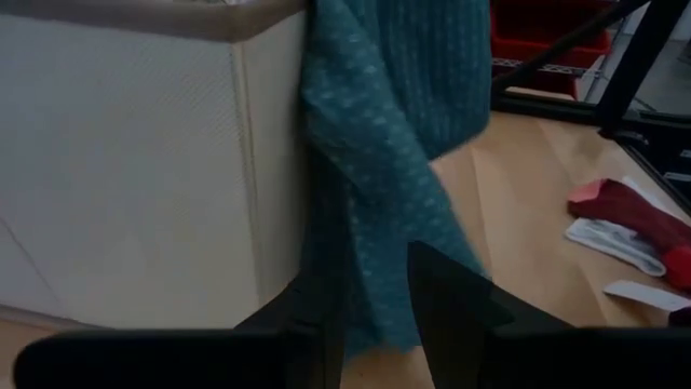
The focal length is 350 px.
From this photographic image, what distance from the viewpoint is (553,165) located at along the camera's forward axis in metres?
0.482

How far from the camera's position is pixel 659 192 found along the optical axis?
443mm

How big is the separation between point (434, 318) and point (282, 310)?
3.8 centimetres

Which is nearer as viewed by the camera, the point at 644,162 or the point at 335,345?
the point at 335,345

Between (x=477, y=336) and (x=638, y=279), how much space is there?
350mm

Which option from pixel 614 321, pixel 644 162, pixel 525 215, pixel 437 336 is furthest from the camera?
pixel 644 162

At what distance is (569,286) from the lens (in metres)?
0.298

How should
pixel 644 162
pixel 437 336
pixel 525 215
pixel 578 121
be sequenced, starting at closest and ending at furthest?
pixel 437 336, pixel 525 215, pixel 644 162, pixel 578 121

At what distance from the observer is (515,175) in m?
0.450

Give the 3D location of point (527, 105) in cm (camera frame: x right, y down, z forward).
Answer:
(32.6, -17.0, 63.3)

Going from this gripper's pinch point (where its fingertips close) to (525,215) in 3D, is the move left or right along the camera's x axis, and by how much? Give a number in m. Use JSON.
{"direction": "right", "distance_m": 0.183}

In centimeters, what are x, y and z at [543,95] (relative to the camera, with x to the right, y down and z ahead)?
(41.0, -21.6, 72.7)

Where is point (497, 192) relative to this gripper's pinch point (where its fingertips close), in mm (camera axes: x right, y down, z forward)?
(166, -26, 303)

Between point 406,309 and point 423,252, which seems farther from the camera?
point 406,309

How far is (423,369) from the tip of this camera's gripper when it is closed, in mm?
156

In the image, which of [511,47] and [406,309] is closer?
[406,309]

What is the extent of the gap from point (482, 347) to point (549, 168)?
489 millimetres

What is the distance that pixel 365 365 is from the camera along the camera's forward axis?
0.742 feet

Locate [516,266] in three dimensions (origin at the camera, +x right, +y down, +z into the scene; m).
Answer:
(0.152, 0.061, 0.313)

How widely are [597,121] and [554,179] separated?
27.8cm

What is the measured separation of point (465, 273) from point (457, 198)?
0.330 m

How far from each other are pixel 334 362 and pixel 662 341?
0.180ft

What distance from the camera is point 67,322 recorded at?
0.235 m

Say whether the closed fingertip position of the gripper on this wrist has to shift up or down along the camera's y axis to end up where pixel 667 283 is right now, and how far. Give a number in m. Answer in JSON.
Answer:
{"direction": "down", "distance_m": 0.057}

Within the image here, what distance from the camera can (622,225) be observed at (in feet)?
1.129

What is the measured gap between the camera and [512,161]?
481 mm

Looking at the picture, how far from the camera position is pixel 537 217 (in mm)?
377
